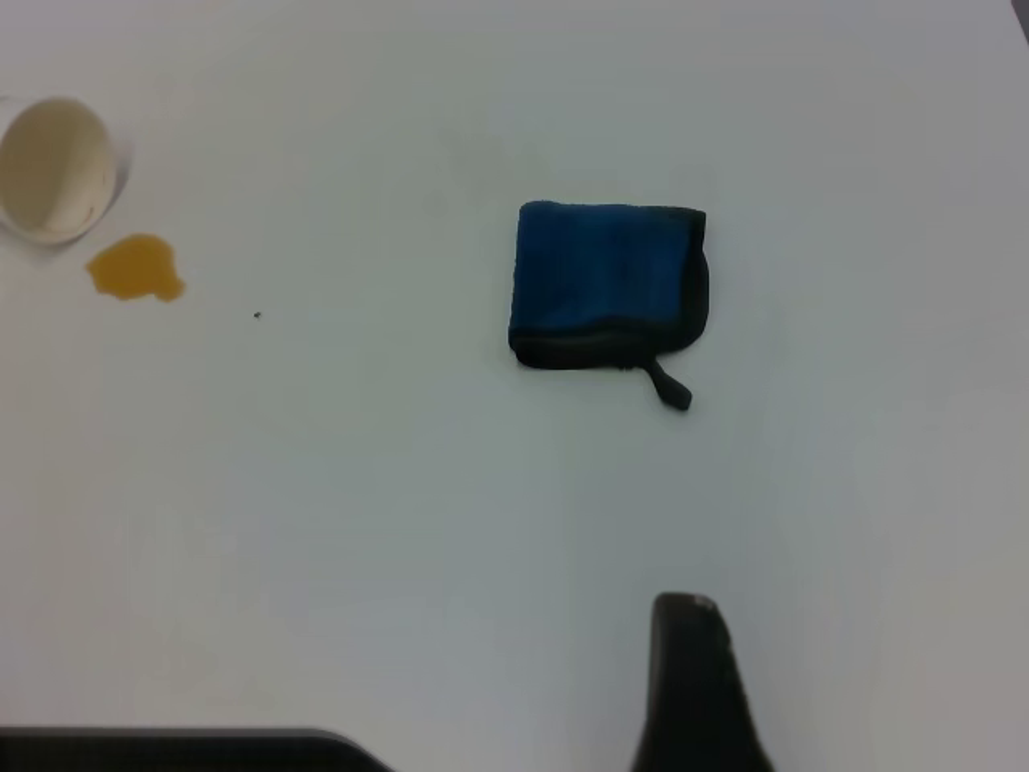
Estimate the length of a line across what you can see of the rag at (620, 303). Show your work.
Real size ≈ 11.3 cm
Edges: (513, 294), (708, 311)
Size in the image = √((708 - 513)² + (311 - 294)²) = 196 px
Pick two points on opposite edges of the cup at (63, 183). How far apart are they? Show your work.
Real size ≈ 9.3 cm
Edges: (63, 97), (63, 243)
Size in the image = 243 - 97 = 146 px
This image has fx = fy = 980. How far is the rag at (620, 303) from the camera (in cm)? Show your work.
Distance from the camera = focal length × real size / size in the image = 980 × 11.3 / 196 = 56.5 cm
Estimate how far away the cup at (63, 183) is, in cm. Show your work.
Distance from the camera = focal length × real size / size in the image = 980 × 9.3 / 146 = 62.4 cm
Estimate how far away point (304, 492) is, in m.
0.529
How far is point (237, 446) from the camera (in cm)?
54.6
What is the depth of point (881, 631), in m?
0.476
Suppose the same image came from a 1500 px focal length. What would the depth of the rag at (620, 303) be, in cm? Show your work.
Distance from the camera = focal length × real size / size in the image = 1500 × 11.3 / 196 = 86.5 cm
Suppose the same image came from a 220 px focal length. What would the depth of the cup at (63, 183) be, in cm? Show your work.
Distance from the camera = focal length × real size / size in the image = 220 × 9.3 / 146 = 14.0 cm
